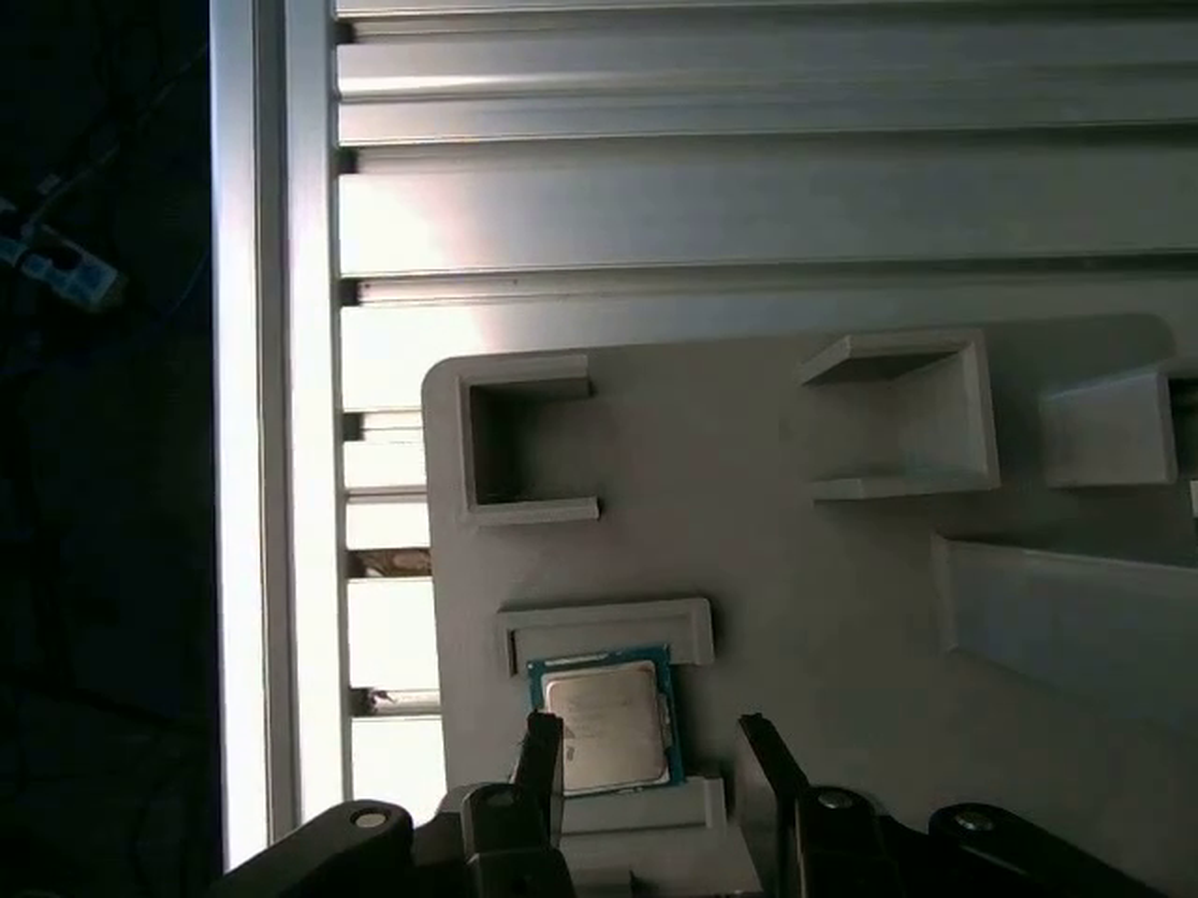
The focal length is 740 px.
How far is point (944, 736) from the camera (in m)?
0.208
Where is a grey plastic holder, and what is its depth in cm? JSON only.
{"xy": [912, 391], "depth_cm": 20.1}
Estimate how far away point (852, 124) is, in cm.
22.2
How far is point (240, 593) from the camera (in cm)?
21.2
